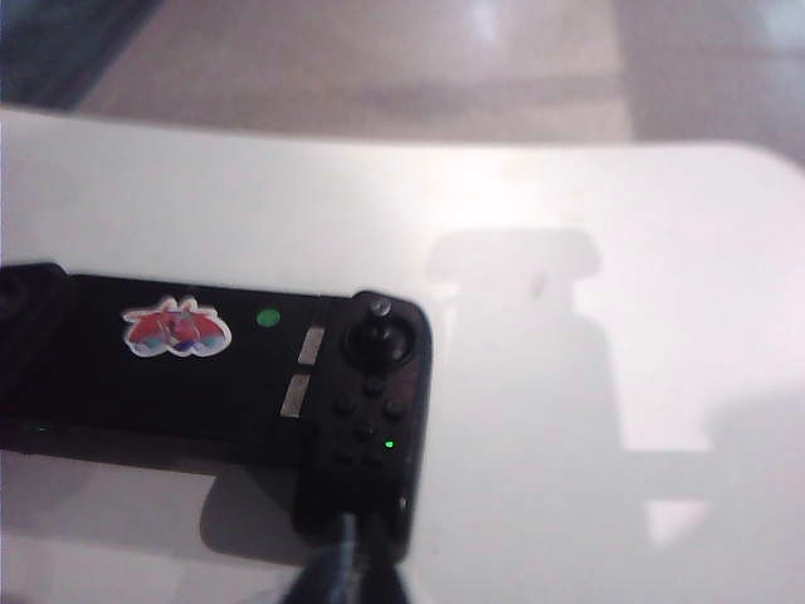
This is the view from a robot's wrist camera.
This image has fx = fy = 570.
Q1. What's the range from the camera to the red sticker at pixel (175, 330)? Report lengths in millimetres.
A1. 247 mm.

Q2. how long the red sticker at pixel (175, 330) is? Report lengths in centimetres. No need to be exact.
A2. 4 cm.

